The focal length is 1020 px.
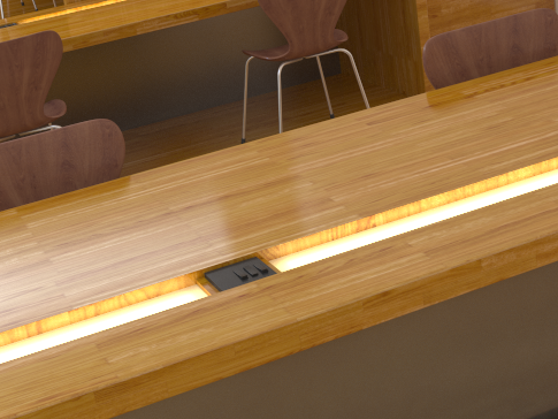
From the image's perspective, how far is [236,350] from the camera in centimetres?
137

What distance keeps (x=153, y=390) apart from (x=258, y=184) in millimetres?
641

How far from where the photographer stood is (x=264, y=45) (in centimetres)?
468

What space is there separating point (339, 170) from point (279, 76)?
184 cm

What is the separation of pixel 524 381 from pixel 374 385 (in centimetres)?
27

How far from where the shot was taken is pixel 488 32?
2.46 m

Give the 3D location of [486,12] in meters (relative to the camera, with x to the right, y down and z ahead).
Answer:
(1.04, -1.00, 5.20)

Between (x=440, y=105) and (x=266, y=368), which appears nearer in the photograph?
(x=266, y=368)

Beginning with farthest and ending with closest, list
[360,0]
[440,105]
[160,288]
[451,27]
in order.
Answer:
[451,27] → [360,0] → [440,105] → [160,288]

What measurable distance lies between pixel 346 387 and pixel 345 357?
47 millimetres

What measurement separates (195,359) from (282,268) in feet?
0.98

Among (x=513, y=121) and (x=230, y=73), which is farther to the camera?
(x=230, y=73)

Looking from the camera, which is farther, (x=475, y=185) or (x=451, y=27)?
(x=451, y=27)

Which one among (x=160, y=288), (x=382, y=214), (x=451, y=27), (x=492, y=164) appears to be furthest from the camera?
(x=451, y=27)

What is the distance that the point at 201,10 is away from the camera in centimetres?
373

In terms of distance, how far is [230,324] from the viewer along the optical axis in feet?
4.63

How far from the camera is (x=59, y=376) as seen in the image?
134cm

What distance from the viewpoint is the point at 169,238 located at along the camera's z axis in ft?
5.63

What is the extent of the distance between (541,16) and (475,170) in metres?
0.84

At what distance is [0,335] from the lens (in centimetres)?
148

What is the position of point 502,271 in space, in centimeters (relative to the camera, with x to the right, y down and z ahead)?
(32, 9, 153)

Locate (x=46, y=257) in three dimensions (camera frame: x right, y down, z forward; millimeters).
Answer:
(-393, 81, 1713)

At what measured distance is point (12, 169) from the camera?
6.84ft
